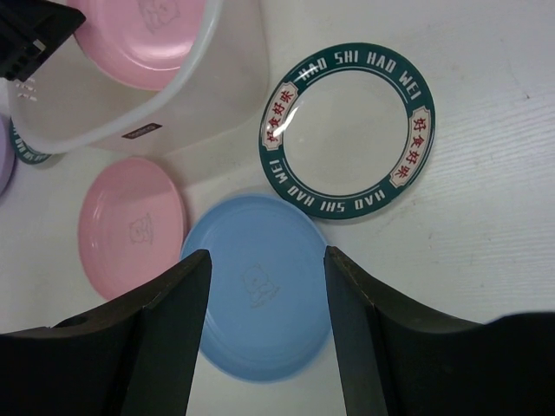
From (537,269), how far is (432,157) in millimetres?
128

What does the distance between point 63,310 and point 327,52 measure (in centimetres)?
54.0

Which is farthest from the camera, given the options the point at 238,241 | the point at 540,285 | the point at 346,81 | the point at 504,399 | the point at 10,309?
the point at 10,309

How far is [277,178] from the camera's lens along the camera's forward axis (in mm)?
377

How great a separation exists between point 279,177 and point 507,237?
0.728 feet

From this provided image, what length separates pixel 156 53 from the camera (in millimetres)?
419

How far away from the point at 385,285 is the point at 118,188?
476mm

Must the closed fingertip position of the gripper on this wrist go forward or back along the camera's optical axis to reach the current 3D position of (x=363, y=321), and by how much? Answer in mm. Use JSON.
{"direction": "back", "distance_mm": 70}

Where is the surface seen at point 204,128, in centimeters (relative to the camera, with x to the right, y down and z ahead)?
(-8.6, -9.4, 39.1)

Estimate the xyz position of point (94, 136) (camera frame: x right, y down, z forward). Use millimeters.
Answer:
(-177, -71, 324)

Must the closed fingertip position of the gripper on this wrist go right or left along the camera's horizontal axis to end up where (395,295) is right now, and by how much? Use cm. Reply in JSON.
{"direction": "right", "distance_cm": 3.6}

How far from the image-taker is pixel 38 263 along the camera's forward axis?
571mm

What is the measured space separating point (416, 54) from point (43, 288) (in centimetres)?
63.7

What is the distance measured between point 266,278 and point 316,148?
153mm

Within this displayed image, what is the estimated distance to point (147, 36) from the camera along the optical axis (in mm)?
416

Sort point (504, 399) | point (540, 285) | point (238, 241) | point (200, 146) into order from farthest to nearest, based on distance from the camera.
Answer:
1. point (200, 146)
2. point (238, 241)
3. point (540, 285)
4. point (504, 399)

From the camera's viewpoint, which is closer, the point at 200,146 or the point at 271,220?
the point at 271,220

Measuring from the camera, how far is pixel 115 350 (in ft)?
0.209

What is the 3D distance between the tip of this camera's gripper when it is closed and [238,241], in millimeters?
255

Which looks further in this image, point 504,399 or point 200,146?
point 200,146

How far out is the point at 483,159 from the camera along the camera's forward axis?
0.995ft

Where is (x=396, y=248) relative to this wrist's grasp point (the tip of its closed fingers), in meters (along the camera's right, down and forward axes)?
(0.118, 0.017, 0.180)

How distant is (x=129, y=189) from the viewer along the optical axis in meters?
0.484

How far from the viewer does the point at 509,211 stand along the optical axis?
292mm

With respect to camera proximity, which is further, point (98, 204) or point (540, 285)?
point (98, 204)

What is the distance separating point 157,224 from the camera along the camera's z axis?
462mm

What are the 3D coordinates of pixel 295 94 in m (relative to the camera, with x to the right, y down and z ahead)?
(0.018, -0.129, 0.382)
